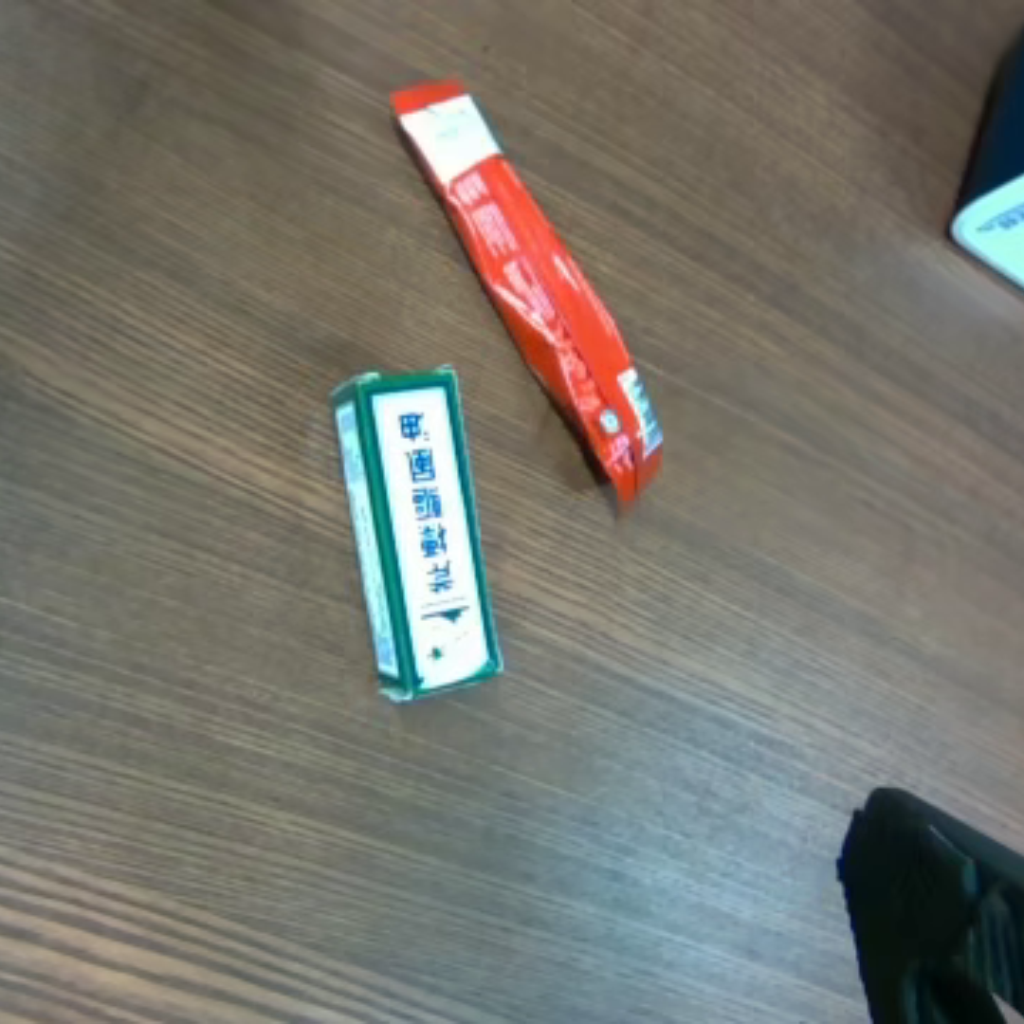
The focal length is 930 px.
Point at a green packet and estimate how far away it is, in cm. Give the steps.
Pixel: (399, 422)
Edge pixels: (391, 378), (445, 689)
Size in the image = sqrt((445 - 391)^2 + (689 - 378)^2) = 316 px
Physical size: about 9.3 cm
Distance = focal length * physical size / size in the image = 930 * 9.3 / 316 = 27.4 cm
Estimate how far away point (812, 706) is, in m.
0.353
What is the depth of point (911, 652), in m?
0.371
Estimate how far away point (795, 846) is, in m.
0.348
